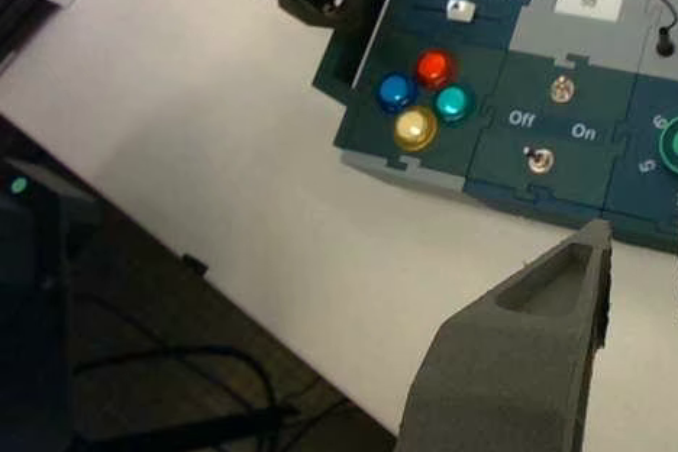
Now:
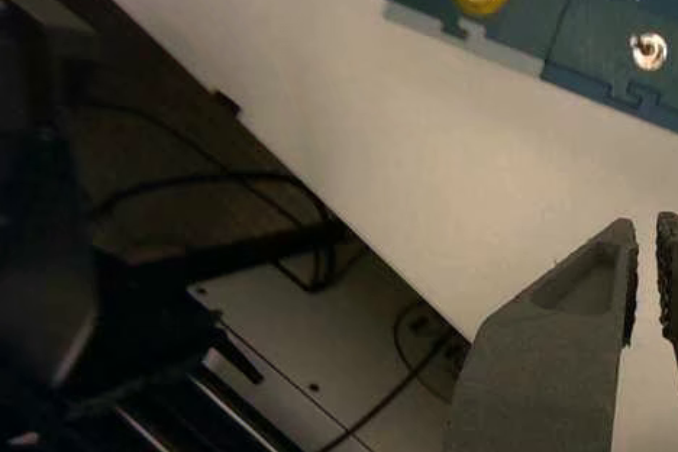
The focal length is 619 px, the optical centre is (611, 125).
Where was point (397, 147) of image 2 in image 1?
[349, 281]
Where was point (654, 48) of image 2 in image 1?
[543, 158]
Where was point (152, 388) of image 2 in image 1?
out of view
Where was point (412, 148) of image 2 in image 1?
[361, 280]
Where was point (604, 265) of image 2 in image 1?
on the gripper
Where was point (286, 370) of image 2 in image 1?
out of view
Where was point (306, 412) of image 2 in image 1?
out of view
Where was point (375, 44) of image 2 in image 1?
[331, 198]
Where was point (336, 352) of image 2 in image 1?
out of view
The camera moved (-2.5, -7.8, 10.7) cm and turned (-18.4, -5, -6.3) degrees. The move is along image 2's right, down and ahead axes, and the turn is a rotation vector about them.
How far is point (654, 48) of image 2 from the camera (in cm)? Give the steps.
In image 1: (543, 158)
Lens distortion: small
Corrected for the turn = (543, 158) rotated by (18.4, 5, 6.3) degrees = (604, -49)
Parallax in y = -49 − 48 = -97 px
Pixels from centre = -49 − 125 = -174 px
Depth = (focal length × move down − pixels from centre × move ahead) / parallax = (619 × (-7.8) − (-174) × 10.7) / (-97) = (-4828.2 − (-1861.8)) / (-97) = -2966.4 / (-97) = 30.6 cm
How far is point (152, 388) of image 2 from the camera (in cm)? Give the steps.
In image 1: out of view, so can't triangulate
Depth ≈ 44.7 cm
